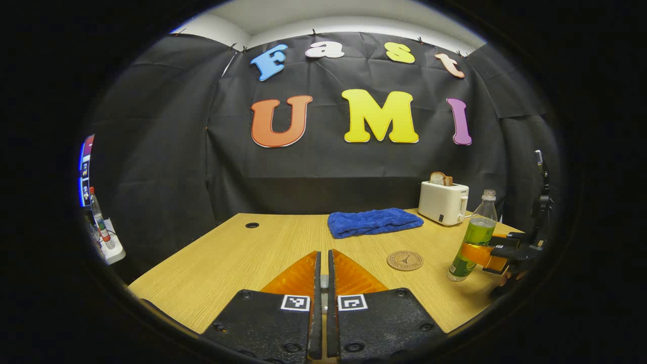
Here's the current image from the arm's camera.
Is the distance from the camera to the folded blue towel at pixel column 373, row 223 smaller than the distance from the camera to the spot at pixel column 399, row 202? Yes.
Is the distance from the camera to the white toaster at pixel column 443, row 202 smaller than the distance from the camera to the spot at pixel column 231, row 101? Yes.
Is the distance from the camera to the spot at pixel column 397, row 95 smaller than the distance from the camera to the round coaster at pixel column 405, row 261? No.
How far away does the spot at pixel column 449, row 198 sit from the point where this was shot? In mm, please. The camera sees the spot at pixel column 449, row 198 at a depth of 390 millimetres.
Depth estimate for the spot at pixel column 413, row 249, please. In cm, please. The spot at pixel column 413, row 249 has a depth from the camera of 33.1 centimetres.
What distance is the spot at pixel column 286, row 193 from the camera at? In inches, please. The spot at pixel column 286, row 193 sits 25.2 inches from the camera.
